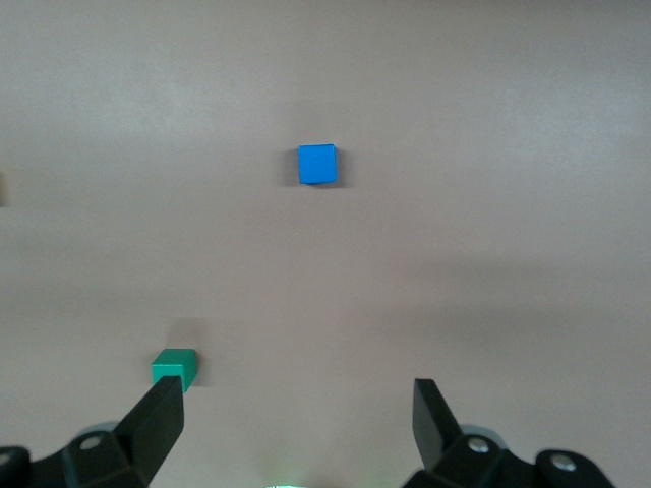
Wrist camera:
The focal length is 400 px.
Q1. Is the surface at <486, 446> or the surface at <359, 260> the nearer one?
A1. surface at <486, 446>

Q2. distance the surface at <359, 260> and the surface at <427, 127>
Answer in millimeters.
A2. 216

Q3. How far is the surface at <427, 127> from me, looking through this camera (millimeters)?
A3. 558

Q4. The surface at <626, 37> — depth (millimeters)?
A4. 534

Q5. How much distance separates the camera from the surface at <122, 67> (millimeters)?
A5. 539

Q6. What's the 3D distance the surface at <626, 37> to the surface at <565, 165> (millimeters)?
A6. 182

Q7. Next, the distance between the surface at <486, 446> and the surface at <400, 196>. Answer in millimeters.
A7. 496

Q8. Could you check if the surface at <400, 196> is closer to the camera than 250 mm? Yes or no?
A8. no

